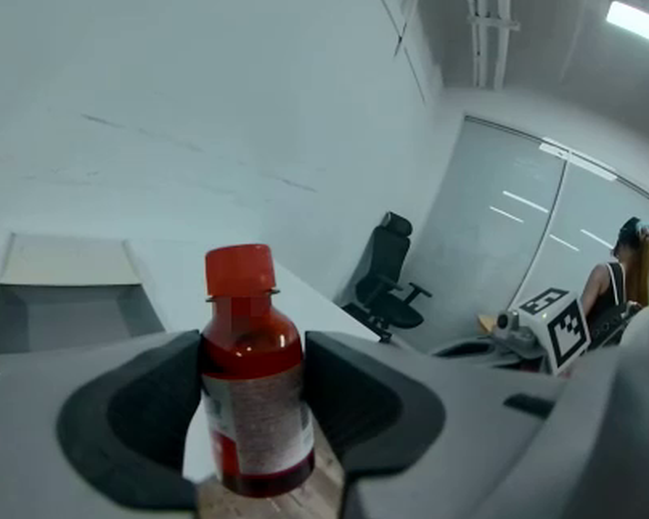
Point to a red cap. (236, 272)
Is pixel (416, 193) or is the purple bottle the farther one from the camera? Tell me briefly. I don't see any purple bottle in this image.
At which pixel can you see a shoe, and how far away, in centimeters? I don't see a shoe.
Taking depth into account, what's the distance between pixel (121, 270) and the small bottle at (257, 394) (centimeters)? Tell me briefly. The estimated distance from the small bottle at (257, 394) to pixel (121, 270) is 39.6 centimetres.
